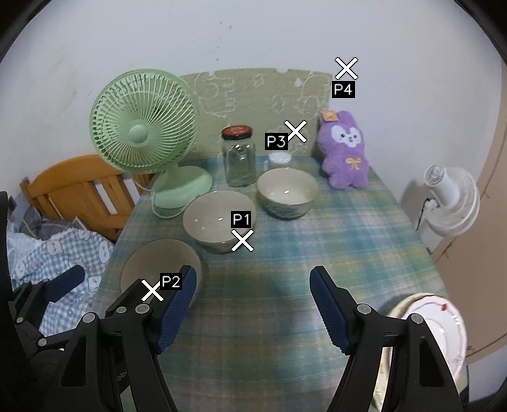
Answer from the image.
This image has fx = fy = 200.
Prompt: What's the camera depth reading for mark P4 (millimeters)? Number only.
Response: 401

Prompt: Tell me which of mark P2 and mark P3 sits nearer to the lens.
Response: mark P2

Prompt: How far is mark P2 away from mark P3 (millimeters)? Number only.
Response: 527

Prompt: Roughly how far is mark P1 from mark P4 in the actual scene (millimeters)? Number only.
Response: 521

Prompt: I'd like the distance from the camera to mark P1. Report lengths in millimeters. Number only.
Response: 308

